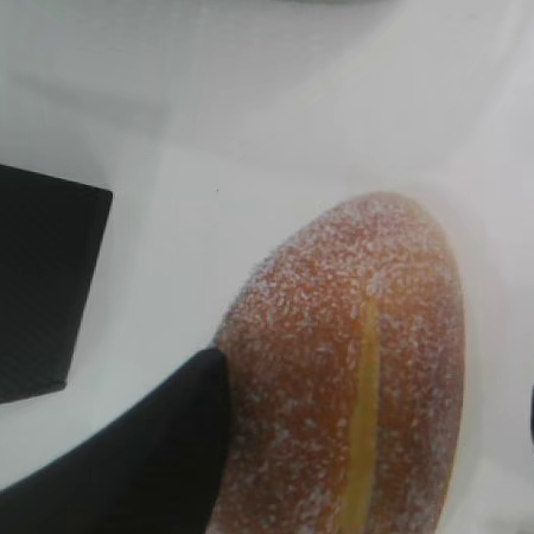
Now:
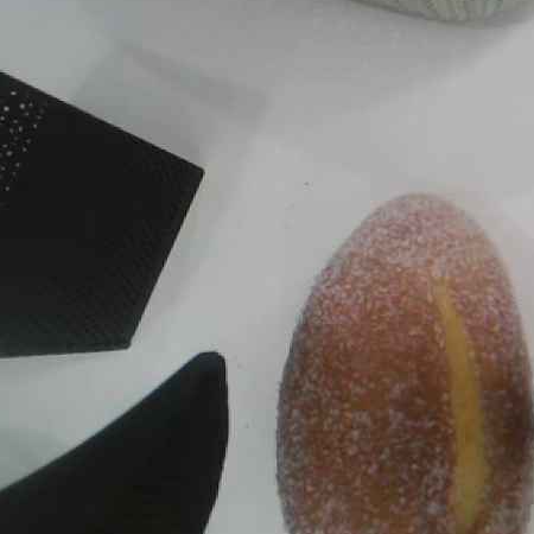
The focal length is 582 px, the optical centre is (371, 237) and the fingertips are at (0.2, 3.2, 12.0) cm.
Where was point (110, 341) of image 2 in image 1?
[41, 384]
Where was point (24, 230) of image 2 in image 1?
out of view
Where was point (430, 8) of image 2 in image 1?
out of view
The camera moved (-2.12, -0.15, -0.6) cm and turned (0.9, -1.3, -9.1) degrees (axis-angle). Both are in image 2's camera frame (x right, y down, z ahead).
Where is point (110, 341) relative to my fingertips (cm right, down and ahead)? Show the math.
Match in image 1: (41, 384)
Lens distortion: small
With the camera's turn undone = (41, 384) rotated by (-0.9, 1.3, 9.1) degrees = (38, 339)
Parallax in x = 38 - 110 = -72 px
Pixels from centre = 38 - 371 = -333 px
Depth = (focal length * move right - pixels from centre * move ahead) / parallax = (582 * (-2.12) - (-333) * (-0.6)) / (-72) = (-1233.84 - 199.8) / (-72) = -1433.64 / (-72) = 19.9 cm
Right of the camera = (x - centre x) * depth / focal length = (110 - 371) * 19.9 / 582 = -8.9 cm
Down from the camera = (y - centre y) * depth / focal length = (341 - 237) * 19.9 / 582 = 3.6 cm
Offset = (right, down, depth) - fingertips = (-8.9, 3.6, 19.9) - (0.2, 3.2, 12.0) = (-9.1, 0.4, 7.9) cm
Is that point where the fingertips would close? no
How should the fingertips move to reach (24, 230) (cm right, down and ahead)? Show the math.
Match in image 1: out of view, so can't triangulate
Depth ≈ 15.1 cm
Right of the camera = (x - centre x) * depth / focal length = (24 - 371) * 15.1 / 582 = -9.0 cm
Down from the camera = (y - centre y) * depth / focal length = (230 - 237) * 15.1 / 582 = -0.2 cm
Offset = (right, down, depth) - fingertips = (-9.0, -0.2, 15.1) - (0.2, 3.2, 12.0) = (-9.2, -3.4, 3.1) cm
Is that point where the fingertips would close? no
